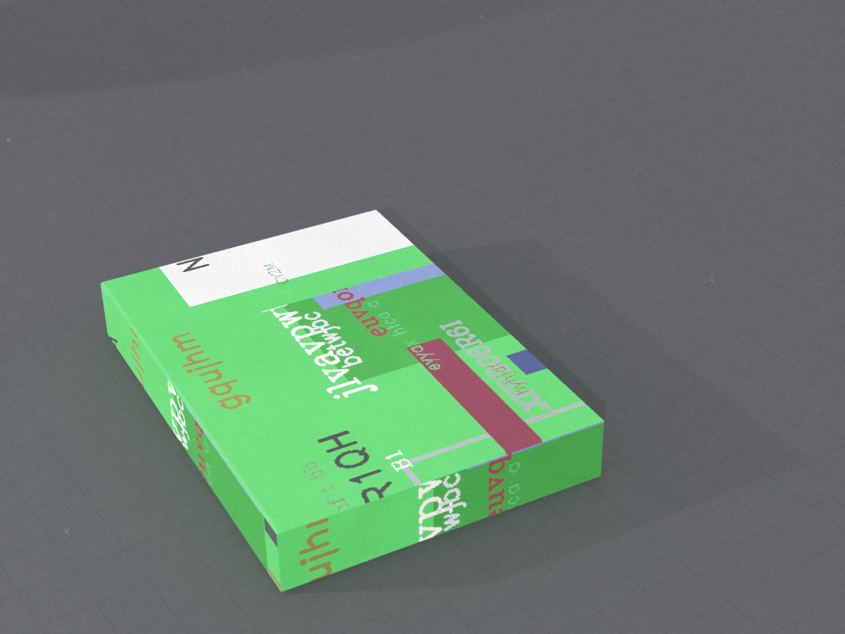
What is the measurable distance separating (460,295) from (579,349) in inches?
1.69

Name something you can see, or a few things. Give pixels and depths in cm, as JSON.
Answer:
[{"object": "box", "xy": [346, 394], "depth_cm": 43.3}]

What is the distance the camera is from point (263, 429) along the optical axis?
1.376 ft

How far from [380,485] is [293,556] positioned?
1.13 inches

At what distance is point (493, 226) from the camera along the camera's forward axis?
555 millimetres

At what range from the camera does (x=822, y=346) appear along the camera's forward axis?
0.488 metres

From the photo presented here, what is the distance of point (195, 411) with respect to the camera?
0.427m

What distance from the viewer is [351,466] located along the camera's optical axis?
0.405 m

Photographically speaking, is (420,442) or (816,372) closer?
(420,442)

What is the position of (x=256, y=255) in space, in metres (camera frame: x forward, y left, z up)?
(0.499, 0.053, 0.020)

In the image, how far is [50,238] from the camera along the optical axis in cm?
55.2

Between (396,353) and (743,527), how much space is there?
0.359 ft

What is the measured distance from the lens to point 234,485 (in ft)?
1.338

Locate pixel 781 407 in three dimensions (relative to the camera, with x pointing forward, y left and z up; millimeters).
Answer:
(460, -107, -27)

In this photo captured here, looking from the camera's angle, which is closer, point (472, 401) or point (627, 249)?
point (472, 401)

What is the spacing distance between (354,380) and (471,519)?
0.177 ft

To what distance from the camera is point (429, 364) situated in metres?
0.445

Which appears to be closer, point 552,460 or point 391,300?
point 552,460
